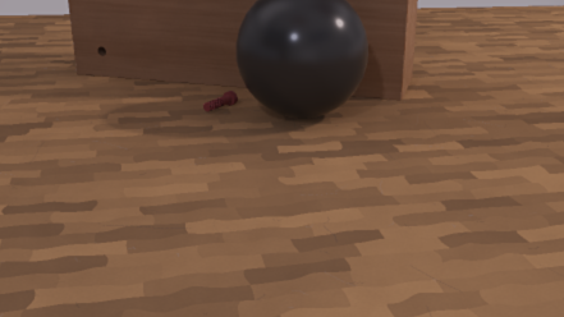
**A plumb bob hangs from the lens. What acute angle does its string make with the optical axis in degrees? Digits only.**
70

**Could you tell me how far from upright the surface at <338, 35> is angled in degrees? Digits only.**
25

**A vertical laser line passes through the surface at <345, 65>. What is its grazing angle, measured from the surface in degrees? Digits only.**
1

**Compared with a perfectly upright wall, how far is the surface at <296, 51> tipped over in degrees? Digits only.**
13

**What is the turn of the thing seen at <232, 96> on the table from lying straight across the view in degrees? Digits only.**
58

